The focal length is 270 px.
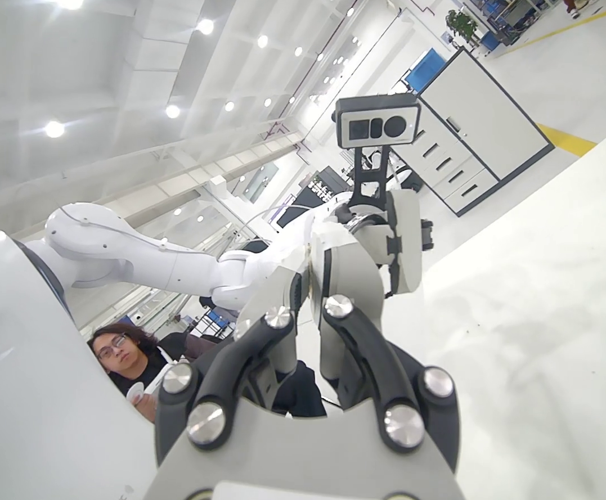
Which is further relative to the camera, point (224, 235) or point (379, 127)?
point (224, 235)

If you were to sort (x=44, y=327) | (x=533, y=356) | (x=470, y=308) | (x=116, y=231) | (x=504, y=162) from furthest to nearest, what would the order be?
(x=504, y=162)
(x=116, y=231)
(x=470, y=308)
(x=44, y=327)
(x=533, y=356)

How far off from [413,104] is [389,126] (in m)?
0.02

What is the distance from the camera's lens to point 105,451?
0.31 m

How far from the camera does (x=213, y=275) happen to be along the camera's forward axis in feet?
1.70

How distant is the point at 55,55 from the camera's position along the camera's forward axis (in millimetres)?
2228

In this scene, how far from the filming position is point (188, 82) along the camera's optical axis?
3.72 metres

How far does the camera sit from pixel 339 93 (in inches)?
226.39

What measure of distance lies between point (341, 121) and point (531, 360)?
0.951 ft

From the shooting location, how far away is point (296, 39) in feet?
15.43

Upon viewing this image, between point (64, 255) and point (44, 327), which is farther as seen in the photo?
point (64, 255)

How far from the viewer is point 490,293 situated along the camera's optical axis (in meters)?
0.36

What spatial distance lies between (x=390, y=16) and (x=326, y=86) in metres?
1.81

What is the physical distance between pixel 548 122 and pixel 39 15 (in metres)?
4.34

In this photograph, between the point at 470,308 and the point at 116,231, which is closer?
the point at 470,308

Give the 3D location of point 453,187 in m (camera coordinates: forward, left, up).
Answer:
(2.133, -1.225, 0.510)

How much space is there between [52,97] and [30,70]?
343 mm

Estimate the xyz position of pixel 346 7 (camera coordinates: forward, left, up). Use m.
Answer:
(5.260, -0.941, 5.110)

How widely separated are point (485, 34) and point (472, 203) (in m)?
4.34

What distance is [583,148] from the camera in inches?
58.59

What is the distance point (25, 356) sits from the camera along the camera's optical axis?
0.888ft

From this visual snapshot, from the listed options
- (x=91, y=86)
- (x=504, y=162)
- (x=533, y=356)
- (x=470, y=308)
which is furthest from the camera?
(x=91, y=86)

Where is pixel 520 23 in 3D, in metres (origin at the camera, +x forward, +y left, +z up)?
(3.935, -3.577, 3.704)
